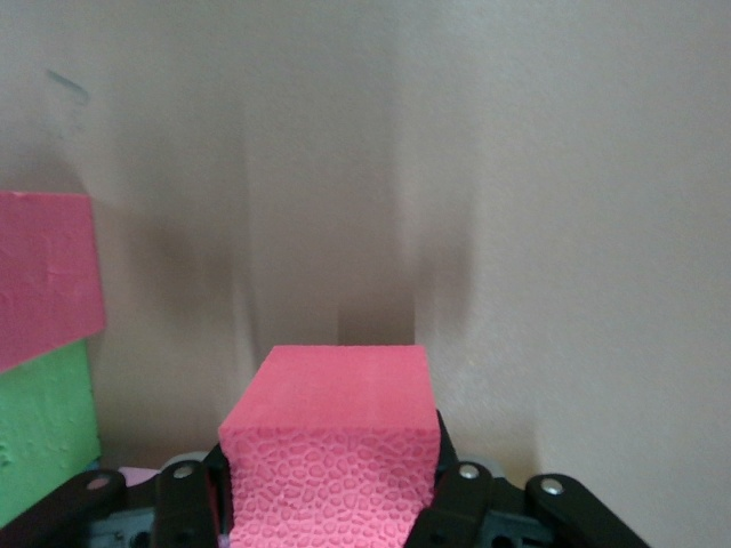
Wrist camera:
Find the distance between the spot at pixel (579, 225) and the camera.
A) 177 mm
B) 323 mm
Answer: A)
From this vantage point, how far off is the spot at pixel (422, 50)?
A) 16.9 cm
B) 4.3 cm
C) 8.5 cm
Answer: A)
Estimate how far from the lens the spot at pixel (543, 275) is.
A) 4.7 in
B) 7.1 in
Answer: B)
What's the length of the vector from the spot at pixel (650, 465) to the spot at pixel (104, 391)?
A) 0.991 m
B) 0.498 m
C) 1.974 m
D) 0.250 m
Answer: D)
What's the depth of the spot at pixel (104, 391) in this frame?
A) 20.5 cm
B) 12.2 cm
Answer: A)
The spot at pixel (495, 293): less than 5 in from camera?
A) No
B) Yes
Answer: A)
